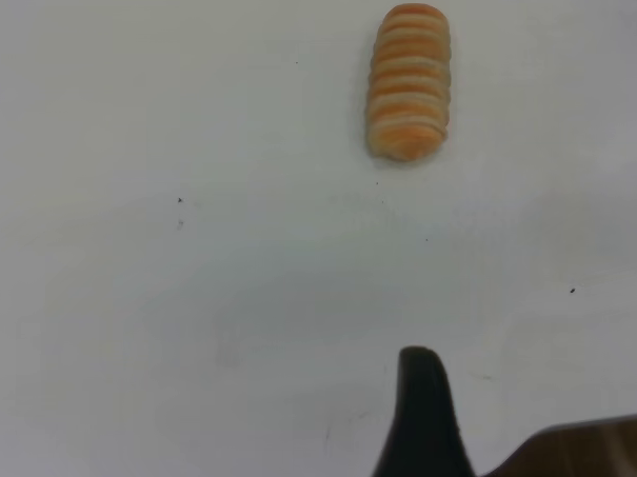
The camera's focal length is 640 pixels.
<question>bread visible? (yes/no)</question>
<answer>yes</answer>
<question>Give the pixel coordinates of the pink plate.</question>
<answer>can't see any pink plate</answer>
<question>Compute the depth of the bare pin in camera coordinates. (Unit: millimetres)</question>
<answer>not in view</answer>
